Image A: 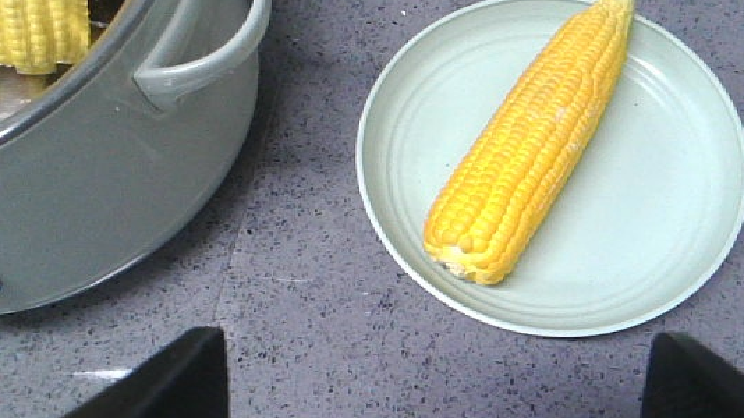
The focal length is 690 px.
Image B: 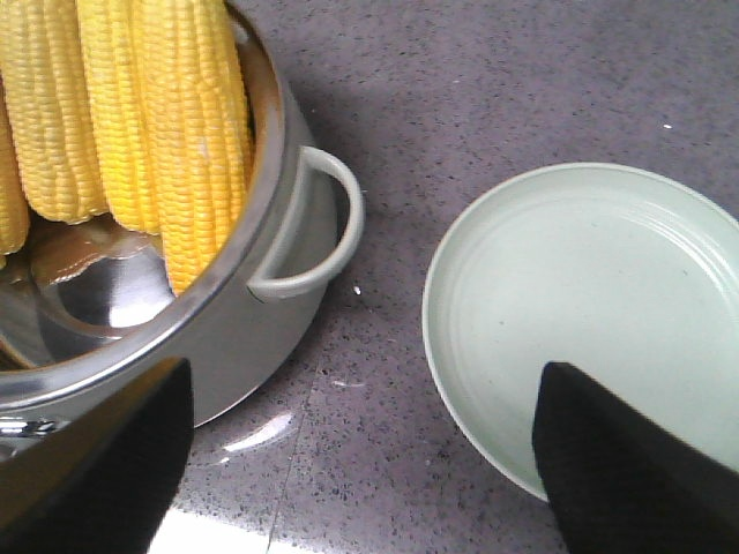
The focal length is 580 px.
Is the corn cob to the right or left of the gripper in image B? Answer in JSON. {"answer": "left"}
